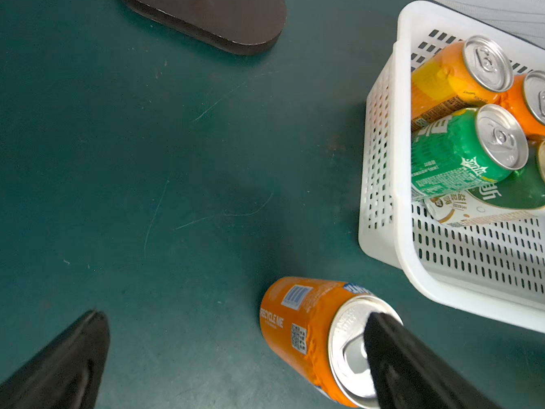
- Given the gripper's current pointing direction, how far ahead of the fingertips is the white basket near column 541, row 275?
- 18.3 centimeters.
- If the end effector should aim straight at the green can near column 468, row 150, what in-plane move is needed?
- 18.8 centimeters to the right and 0.3 centimeters up.
- Which way is the white basket from the gripper, left or right?
- Right.
- Is the gripper going to be short of the green can near column 468, row 150 even after moving 20 centimeters in the direction it points?
- No.
- Robot, is the orange can near column 313, row 312 under 12 centimeters from your finger tips?
- Yes.
